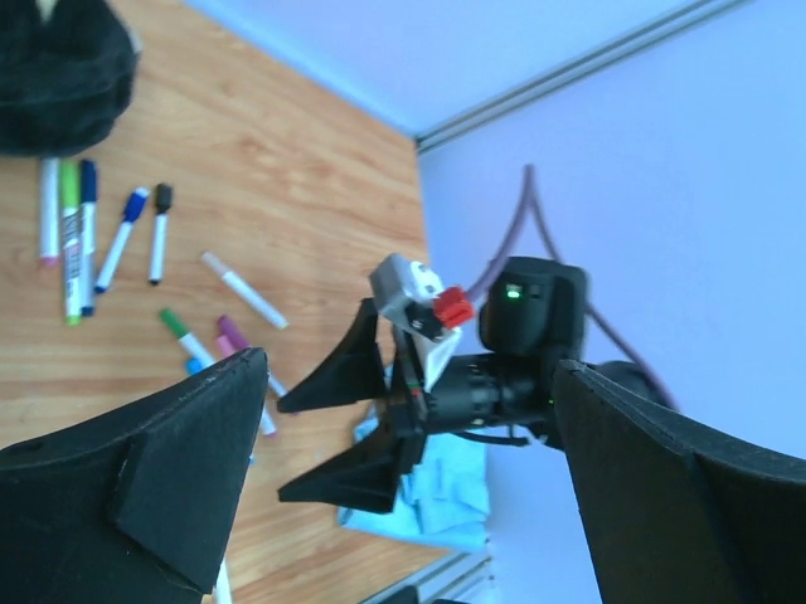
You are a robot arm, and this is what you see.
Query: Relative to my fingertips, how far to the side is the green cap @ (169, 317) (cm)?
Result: left by 23.3cm
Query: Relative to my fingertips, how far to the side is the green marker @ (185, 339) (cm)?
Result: left by 22.0cm
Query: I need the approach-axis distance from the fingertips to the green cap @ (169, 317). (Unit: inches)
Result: 8.0in
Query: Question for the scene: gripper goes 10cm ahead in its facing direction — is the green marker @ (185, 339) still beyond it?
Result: yes
